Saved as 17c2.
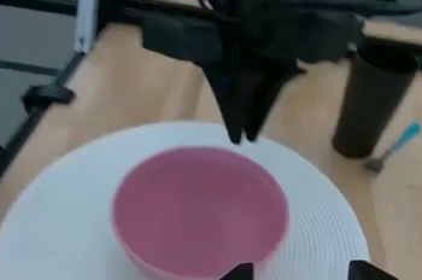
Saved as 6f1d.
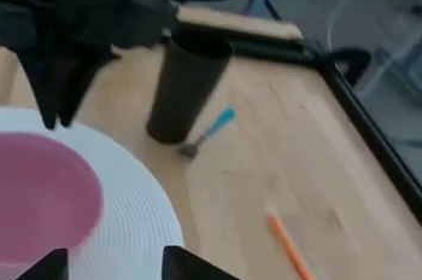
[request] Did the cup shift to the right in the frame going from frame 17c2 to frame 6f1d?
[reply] no
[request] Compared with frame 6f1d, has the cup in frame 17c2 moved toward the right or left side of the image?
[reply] right
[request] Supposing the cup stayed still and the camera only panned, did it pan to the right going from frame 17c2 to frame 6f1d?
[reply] yes
